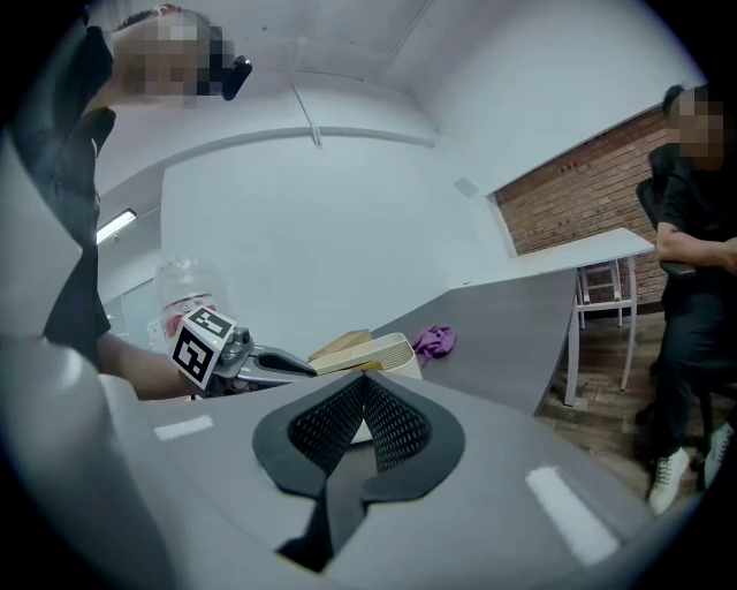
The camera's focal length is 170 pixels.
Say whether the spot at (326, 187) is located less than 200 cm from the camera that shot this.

yes

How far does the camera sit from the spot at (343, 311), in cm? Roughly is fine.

I'd say 87 cm.

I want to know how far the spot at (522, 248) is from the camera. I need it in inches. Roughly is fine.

Maybe 53 in.

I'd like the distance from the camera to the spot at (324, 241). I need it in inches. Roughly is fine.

It's 34 in away.

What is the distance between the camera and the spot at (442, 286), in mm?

Approximately 1154 mm.

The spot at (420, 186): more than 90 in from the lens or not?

no

